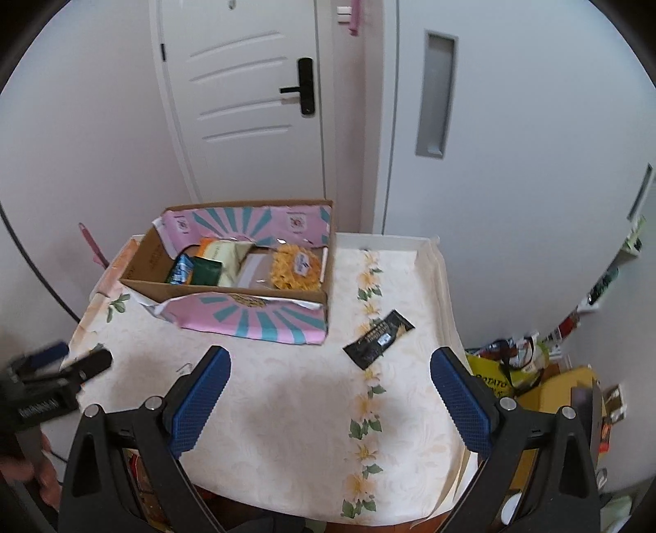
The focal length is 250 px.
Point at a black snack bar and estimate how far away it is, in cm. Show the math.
Position in the image: (378, 338)
Edges: (370, 328), (387, 348)
Size in pixels = √((387 − 370)² + (348 − 328)²) = 26 px
Real size ≈ 3.4 cm
Distance = focal length × real size ÷ size in pixels = 250 × 3.4 ÷ 26 = 32.7 cm
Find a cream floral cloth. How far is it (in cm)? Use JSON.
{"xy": [312, 422], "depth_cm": 25.5}
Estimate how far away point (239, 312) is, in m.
0.291
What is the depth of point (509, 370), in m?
0.675
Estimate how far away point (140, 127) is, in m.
0.760
